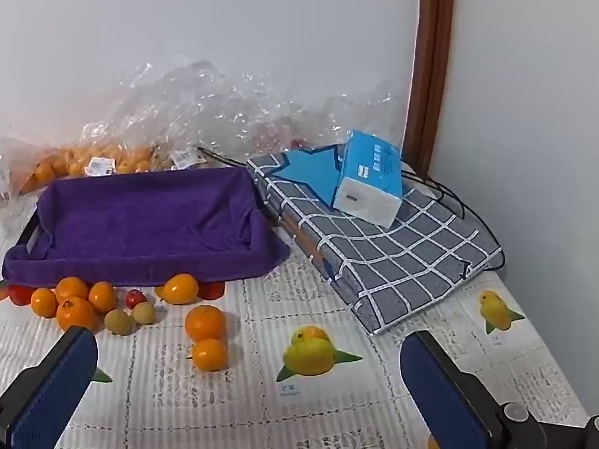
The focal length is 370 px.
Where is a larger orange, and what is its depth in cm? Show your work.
Location: (206, 322)
Edge pixels: (185, 324), (225, 321)
Size in pixels = √((225 - 185)² + (324 - 321)²) = 40 px
Actual size ≈ 4.1 cm
Depth = focal length · actual size / size in pixels = 370 · 4.1 / 40 = 37.9 cm
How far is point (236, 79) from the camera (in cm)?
65.7
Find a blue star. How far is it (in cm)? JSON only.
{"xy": [315, 169], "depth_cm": 55.9}
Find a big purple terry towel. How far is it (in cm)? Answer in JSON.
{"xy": [123, 228], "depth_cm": 50.5}
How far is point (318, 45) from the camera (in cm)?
63.5
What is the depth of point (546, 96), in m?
0.378
